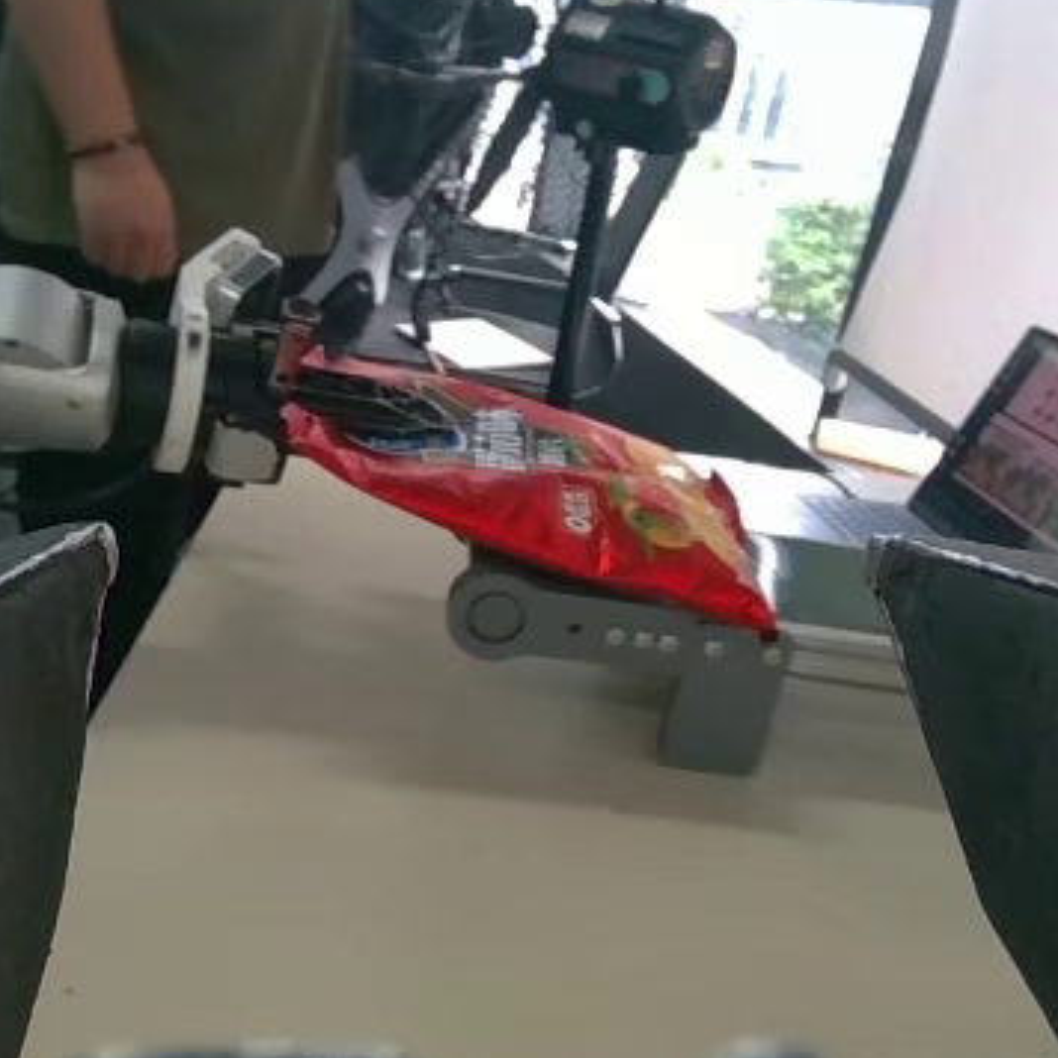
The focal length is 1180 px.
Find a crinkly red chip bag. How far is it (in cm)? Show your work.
Pixel: (542, 485)
Edges: (296, 403), (747, 553)
Size in the image = sqrt((747 - 296)**2 + (553 - 403)**2) = 475 px
Actual size ~ 18.3 cm
Distance from the camera = focal length * actual size / size in the image = 1180 * 18.3 / 475 = 45.5 cm
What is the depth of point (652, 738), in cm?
45.9
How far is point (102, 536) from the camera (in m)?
0.104
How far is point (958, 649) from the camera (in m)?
0.090
